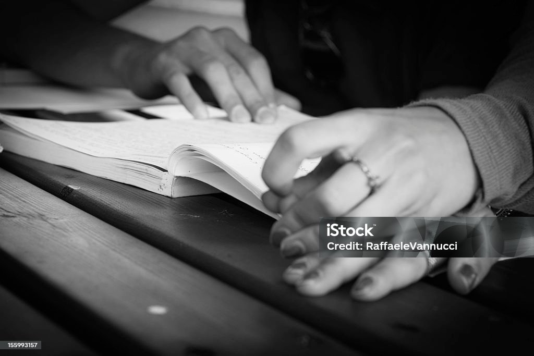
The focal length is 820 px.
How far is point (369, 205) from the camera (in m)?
0.402
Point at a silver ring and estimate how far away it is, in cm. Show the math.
Position in the image: (366, 172)
Edges: (353, 156), (376, 186)
Span in pixels = √((376 − 353)² + (186 − 156)²) = 38 px
Real span ≈ 1.9 cm
Distance = focal length × real span / span in pixels = 820 × 1.9 / 38 = 41.0 cm
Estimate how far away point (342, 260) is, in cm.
39.6
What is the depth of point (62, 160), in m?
0.581
